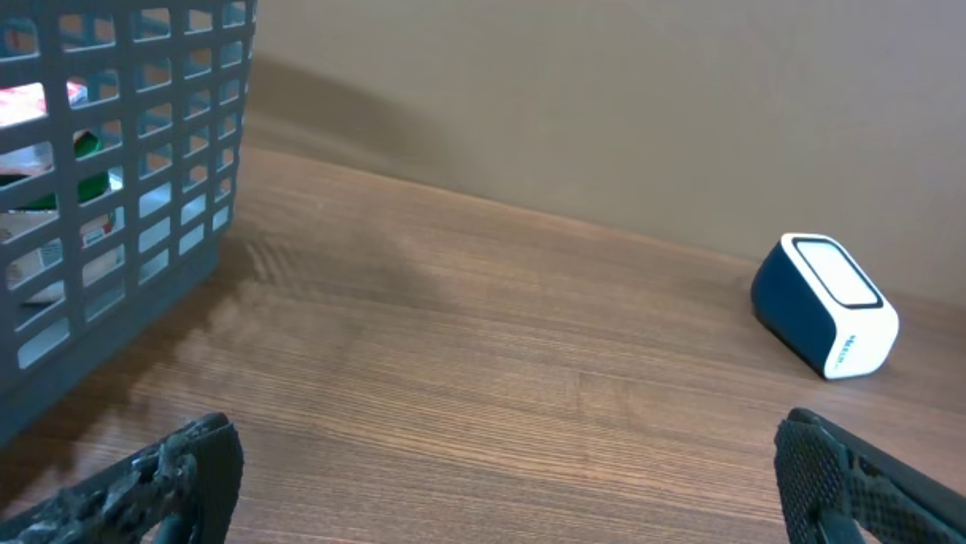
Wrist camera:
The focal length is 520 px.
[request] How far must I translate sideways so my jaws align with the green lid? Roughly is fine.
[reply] left: 20 cm
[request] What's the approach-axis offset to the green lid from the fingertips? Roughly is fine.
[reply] ~16 cm
